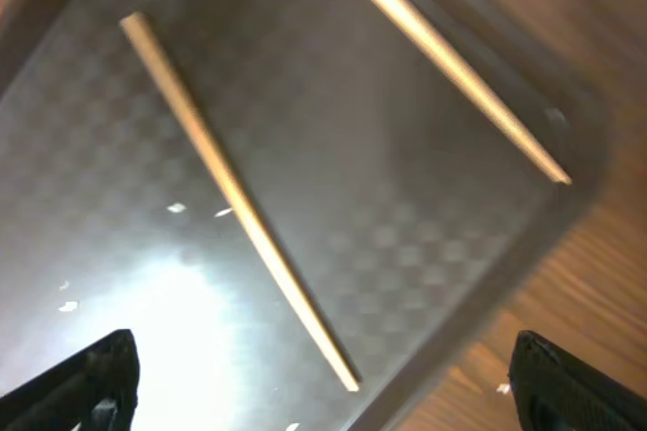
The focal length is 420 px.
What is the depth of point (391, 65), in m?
0.226
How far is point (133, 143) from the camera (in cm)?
23.5
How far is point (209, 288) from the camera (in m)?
0.242
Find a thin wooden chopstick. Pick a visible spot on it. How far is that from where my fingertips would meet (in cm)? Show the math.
Where the fingertips would meet: pixel (329, 367), depth ≈ 9.5 cm
Thin wooden chopstick: pixel (134, 23), depth ≈ 22.8 cm
Ahead = object depth − fingertip depth = 22.8 − 9.5 = 13.3 cm
Right of the fingertips ≈ -10.7 cm
Down from the fingertips ≈ -13.9 cm
Total distance = √(ahead² + right² + down²) = √(13.3² + (-10.7)² + (-13.9)²) = 22.0 cm
